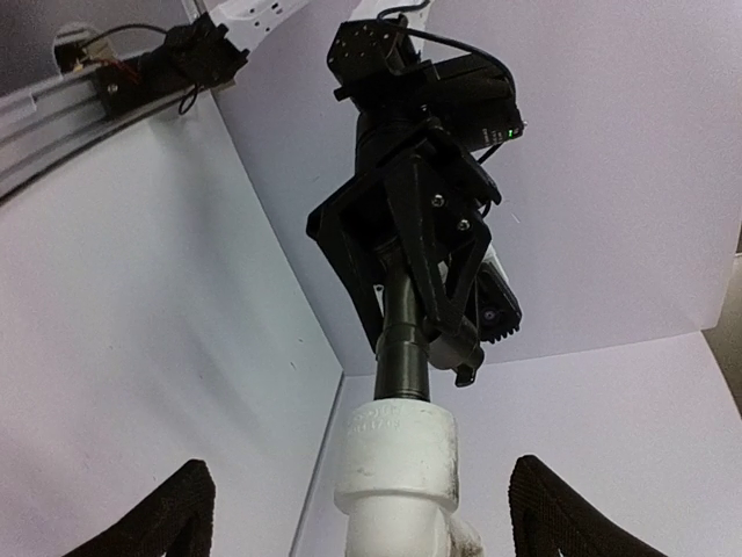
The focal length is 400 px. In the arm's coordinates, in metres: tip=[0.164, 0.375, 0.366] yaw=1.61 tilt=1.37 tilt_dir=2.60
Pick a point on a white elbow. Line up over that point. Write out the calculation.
White elbow: pixel (400, 464)
Where the gripper would land: (371, 479)
Error right in the picture ≈ 0.005 m
Error up in the picture ≈ 0.004 m
Picture right, in the arm's axes = (cos(yaw), sin(yaw)) = (cos(1.61), sin(1.61)) = (-0.039, 0.999)
Picture up, in the arm's axes = (-sin(yaw), cos(yaw)) = (-0.999, -0.039)
Move = error right × picture right + error up × picture up = 0.005 × (-0.039, 0.999) + 0.004 × (-0.999, -0.039) = (-0.004, 0.005) m
Goal = tip + move = (0.164, 0.375) + (-0.004, 0.005) = (0.160, 0.380) m
Distance to move = √((-0.004)² + 0.005²) = 0.006 m
Lined up before the move (within 0.02 m)? 0.006 < 0.02, so yes
